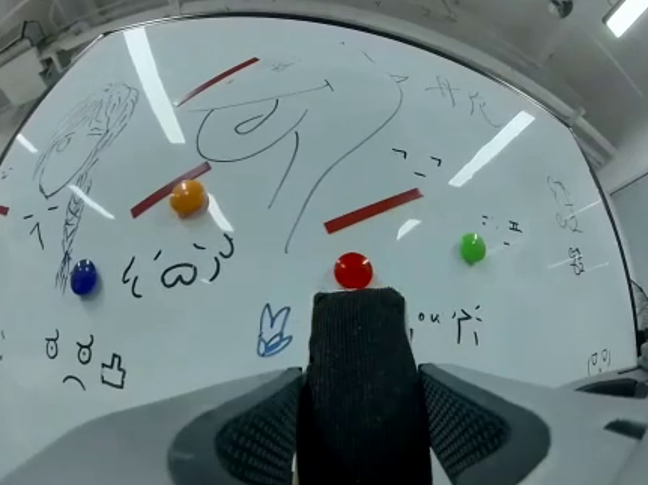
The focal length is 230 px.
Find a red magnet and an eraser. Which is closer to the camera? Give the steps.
Red magnet: pixel (352, 271), depth ≈ 16.9 cm
Eraser: pixel (360, 418), depth ≈ 9.5 cm
Compare the depths: 9.5 < 16.9
Answer: eraser
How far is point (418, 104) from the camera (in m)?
0.27
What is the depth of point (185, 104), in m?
0.18
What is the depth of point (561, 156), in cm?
36.2
